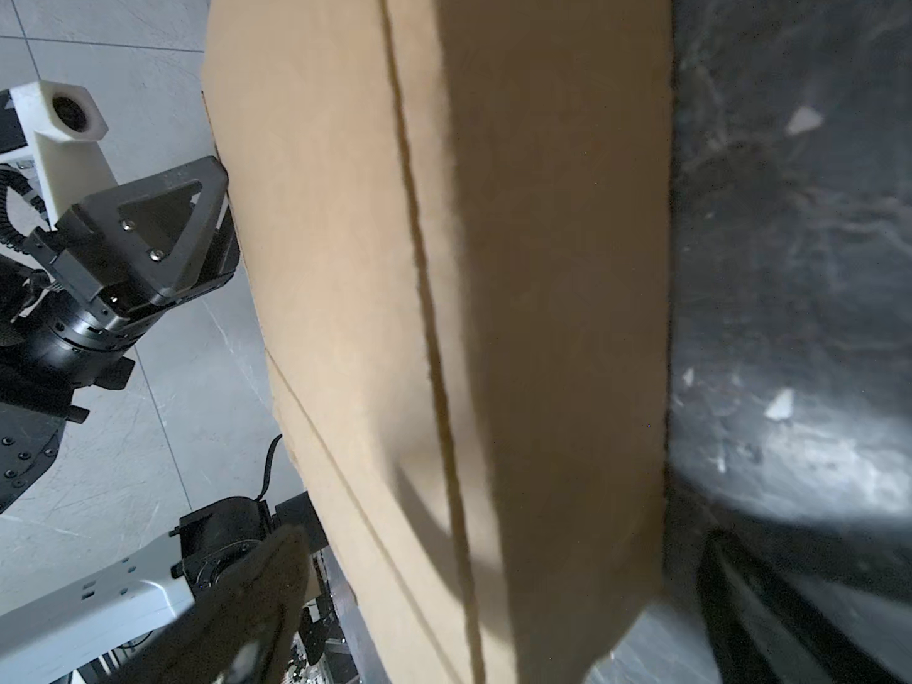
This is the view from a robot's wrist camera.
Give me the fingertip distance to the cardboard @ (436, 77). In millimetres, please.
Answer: Roughly 88 mm
